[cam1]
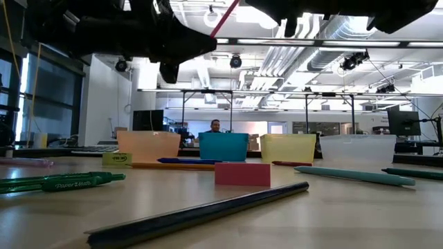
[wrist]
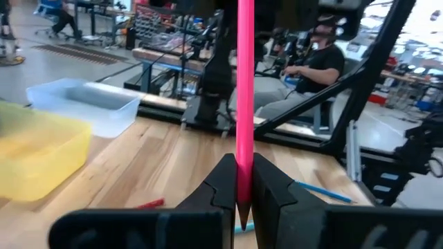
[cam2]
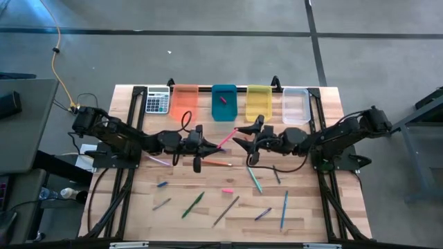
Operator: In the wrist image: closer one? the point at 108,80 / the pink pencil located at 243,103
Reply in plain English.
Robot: The closer one is the pink pencil located at 243,103.
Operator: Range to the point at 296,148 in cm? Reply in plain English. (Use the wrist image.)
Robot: About 60.5 centimetres from the camera.
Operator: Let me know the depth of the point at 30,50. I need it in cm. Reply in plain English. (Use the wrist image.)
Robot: Close to 373.1 centimetres.
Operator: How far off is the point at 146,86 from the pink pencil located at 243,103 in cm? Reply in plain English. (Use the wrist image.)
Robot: 164.2 centimetres
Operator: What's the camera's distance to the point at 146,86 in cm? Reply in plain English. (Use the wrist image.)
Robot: Looks like 161.5 centimetres.
